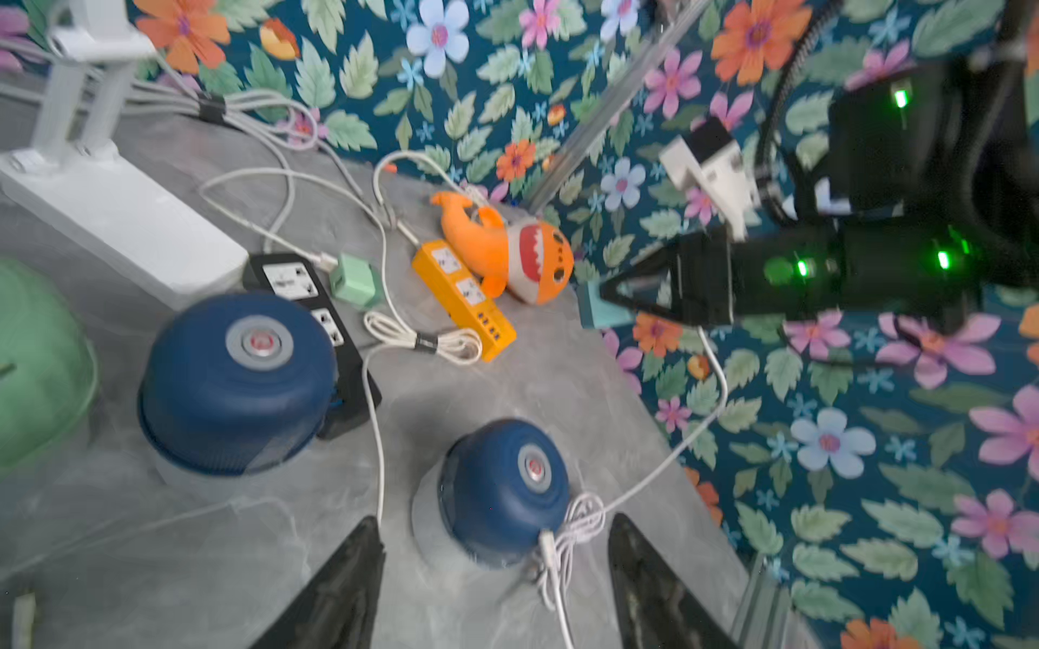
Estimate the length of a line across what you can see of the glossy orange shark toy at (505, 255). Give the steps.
Physical size ≈ 19.0 cm
Edge pixels: (444, 236), (570, 276)
Size in the image = √((570 - 444)² + (276 - 236)²) = 132 px
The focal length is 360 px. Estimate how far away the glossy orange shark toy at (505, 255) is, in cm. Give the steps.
Depth = focal length · physical size / size in the image = 360 · 19.0 / 132 = 51.8 cm
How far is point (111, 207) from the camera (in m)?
0.263
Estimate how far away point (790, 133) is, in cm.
53.4
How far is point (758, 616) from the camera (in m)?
0.492
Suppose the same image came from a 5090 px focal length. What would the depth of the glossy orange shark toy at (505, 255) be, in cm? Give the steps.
Depth = focal length · physical size / size in the image = 5090 · 19.0 / 132 = 732.7 cm
